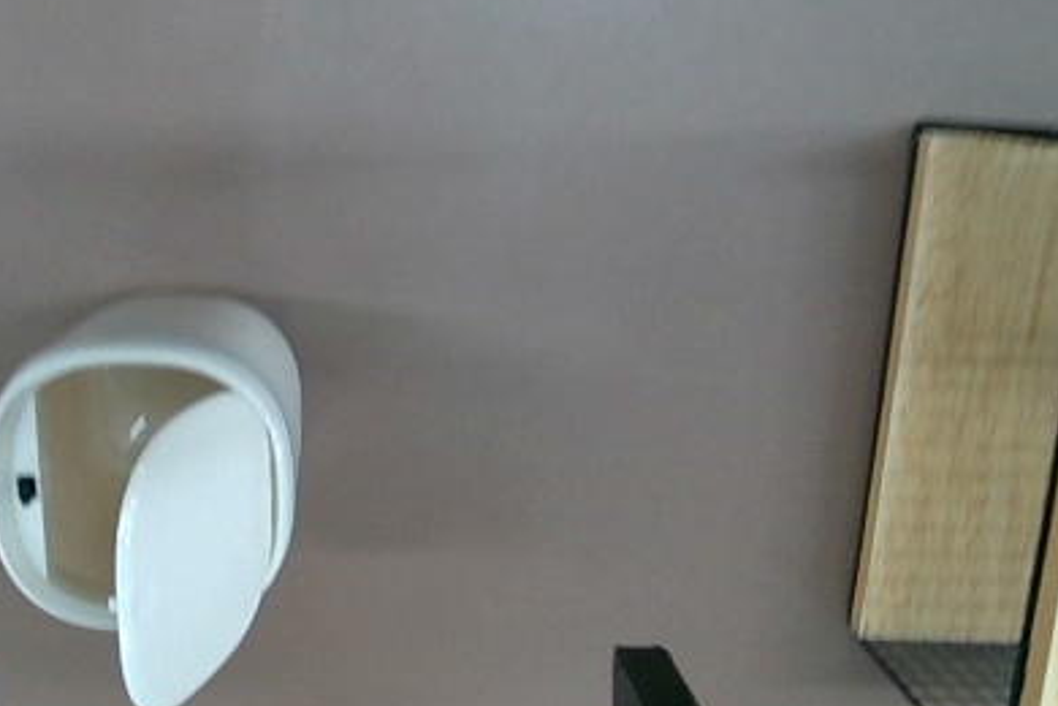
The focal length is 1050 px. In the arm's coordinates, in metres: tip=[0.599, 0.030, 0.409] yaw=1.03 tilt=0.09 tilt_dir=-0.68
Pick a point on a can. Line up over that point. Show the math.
Can: at (158, 359)
Where the gripper would land: (375, 212)
Gap right in the picture ≈ -0.088 m
Gap up in the picture ≈ -0.039 m
Picture right, in the arm's axes = (cos(yaw), sin(yaw)) = (cos(1.03), sin(1.03)) = (0.515, 0.857)
Picture up, in the arm's axes = (-sin(yaw), cos(yaw)) = (-0.857, 0.515)
Move = gap right × picture right + gap up × picture up = -0.088 × (0.515, 0.857) + (-0.039) × (-0.857, 0.515) = (-0.012, -0.096) m
New position = tip + move = (0.599, 0.030) + (-0.012, -0.096) = (0.587, -0.066) m
Length of the move = √((-0.012)² + (-0.096)²) = 0.097 m
Lined up to begin with (within 0.02 m)? 0.097 ≥ 0.02, so no
